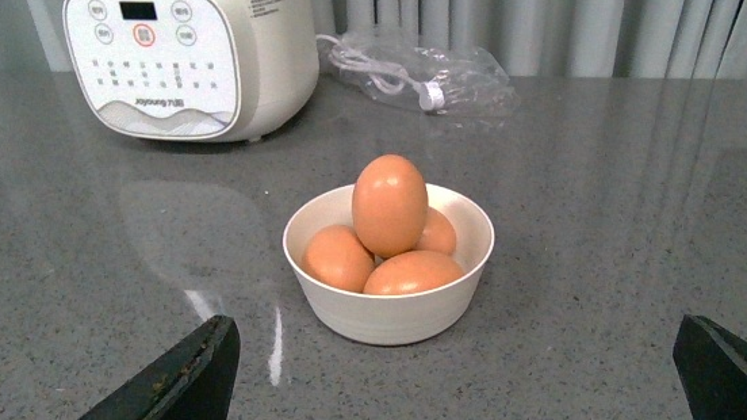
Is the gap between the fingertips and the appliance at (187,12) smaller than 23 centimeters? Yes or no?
No
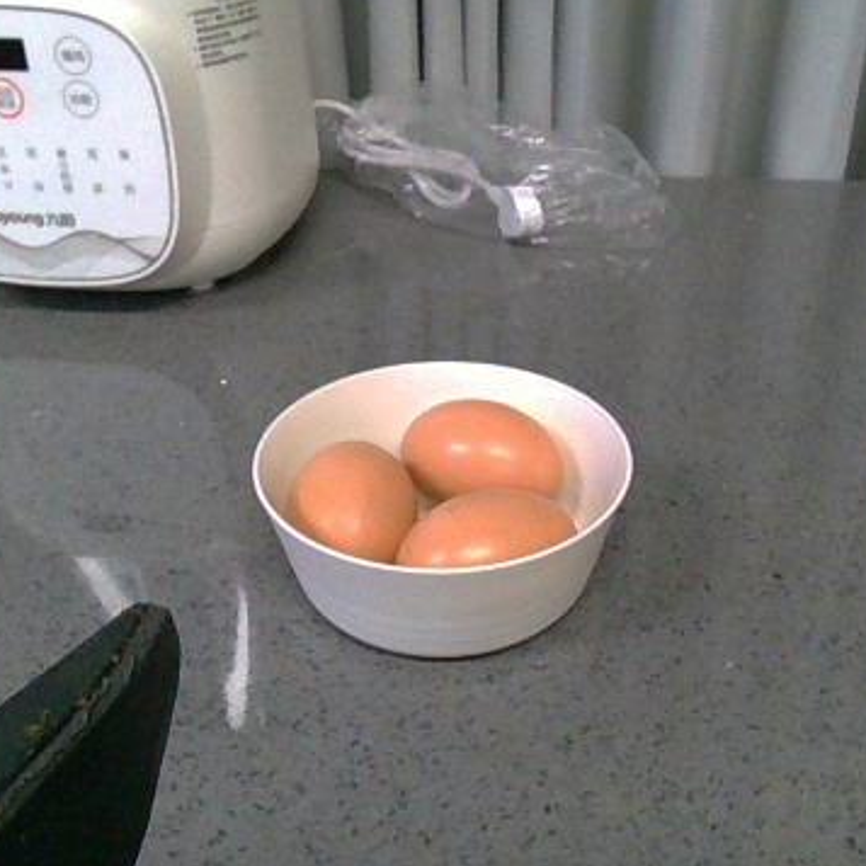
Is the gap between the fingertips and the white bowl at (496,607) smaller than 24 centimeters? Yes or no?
Yes
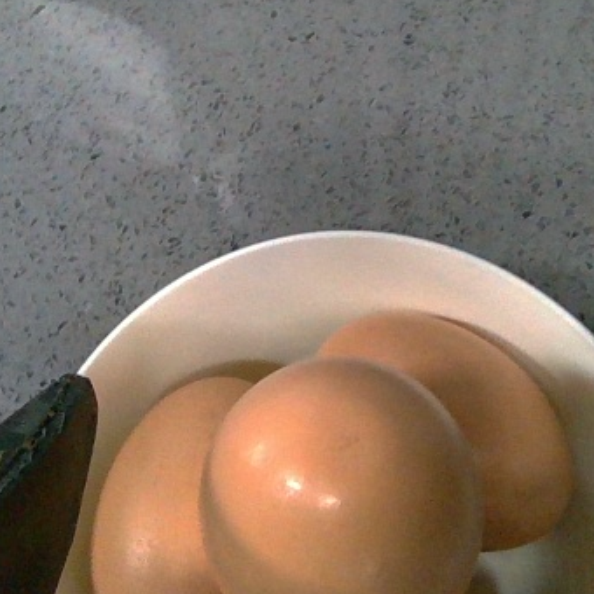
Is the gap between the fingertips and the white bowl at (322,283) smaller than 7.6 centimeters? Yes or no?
Yes
